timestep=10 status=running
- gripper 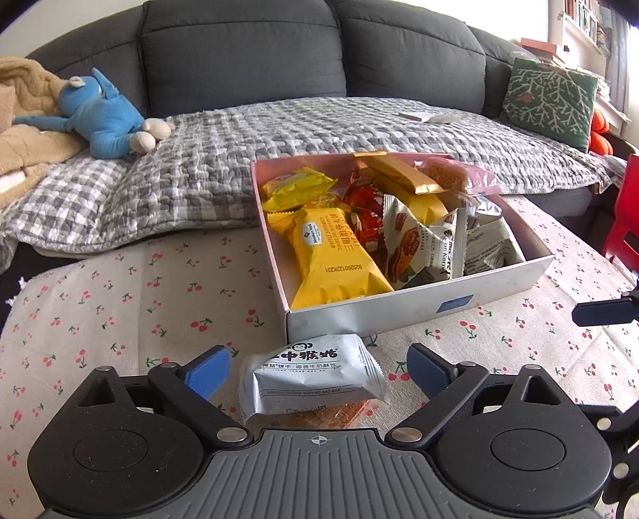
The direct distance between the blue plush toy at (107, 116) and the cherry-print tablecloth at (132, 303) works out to 463 millimeters.
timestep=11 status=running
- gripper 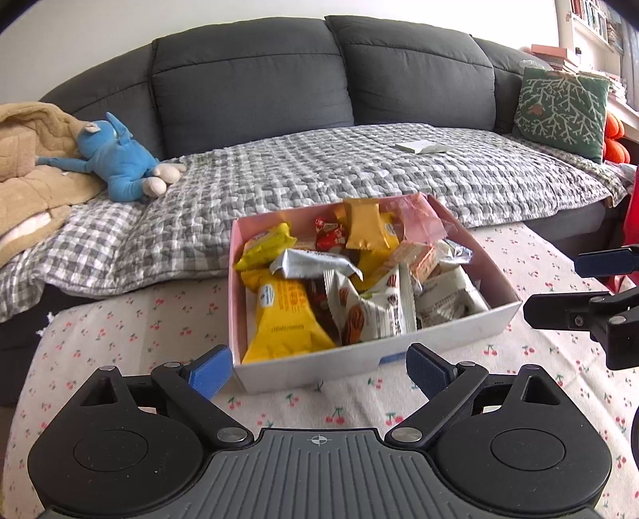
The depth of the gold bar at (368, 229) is 283 millimeters.
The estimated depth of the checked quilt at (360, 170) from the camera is 434 millimeters.
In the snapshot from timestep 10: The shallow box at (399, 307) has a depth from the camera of 191 millimeters.
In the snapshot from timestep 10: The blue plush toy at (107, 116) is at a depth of 415 millimeters.
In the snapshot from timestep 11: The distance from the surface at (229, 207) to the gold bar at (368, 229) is 210 millimeters.
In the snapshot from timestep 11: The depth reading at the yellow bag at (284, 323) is 229 millimeters.
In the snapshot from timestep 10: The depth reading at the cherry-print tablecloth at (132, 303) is 228 millimeters.
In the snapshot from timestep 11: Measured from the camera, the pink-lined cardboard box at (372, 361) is 227 millimeters away.
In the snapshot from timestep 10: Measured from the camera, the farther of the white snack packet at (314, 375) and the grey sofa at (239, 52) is the grey sofa.
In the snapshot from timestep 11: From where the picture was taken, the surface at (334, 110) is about 781 millimeters away.
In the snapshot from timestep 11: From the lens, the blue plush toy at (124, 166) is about 518 millimeters away.
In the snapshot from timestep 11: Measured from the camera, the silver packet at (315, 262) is 252 millimeters away.
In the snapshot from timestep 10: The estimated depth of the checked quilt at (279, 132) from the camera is 403 millimeters.
